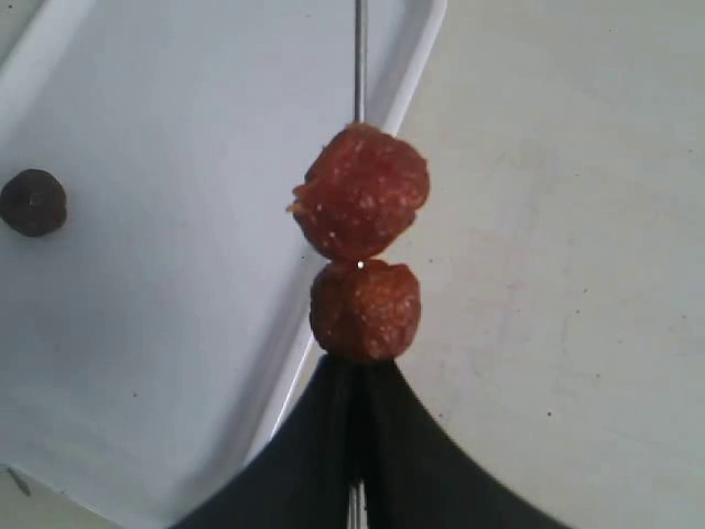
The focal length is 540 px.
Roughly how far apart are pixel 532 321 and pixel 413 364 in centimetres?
4.6

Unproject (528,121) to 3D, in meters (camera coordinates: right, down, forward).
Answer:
(0.072, -0.050, 0.222)

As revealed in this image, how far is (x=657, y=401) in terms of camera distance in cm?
18.2

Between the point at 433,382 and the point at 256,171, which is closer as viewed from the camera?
the point at 433,382

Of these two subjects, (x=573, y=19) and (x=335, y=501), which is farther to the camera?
(x=573, y=19)

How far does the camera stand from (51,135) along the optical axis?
0.26 m

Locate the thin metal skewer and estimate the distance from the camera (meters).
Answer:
(358, 56), 0.240 meters

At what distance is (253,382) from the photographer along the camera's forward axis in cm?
20.2

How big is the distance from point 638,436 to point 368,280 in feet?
0.44

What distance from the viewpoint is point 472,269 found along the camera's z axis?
8.11 inches

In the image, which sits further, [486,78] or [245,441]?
[486,78]

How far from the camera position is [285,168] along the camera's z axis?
23.1 centimetres

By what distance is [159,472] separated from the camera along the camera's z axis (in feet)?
0.65

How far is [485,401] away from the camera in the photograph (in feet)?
0.62

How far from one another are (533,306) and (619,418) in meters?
0.04

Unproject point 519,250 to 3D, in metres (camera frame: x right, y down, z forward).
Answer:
(0.064, 0.003, 0.206)

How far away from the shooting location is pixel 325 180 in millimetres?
97

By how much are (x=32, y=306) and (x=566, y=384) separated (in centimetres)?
21.0
